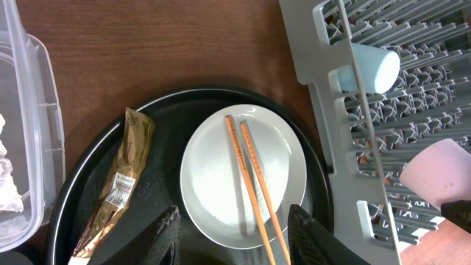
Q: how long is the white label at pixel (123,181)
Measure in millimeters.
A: 29 millimeters
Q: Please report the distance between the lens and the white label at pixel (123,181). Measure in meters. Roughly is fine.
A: 0.24 meters
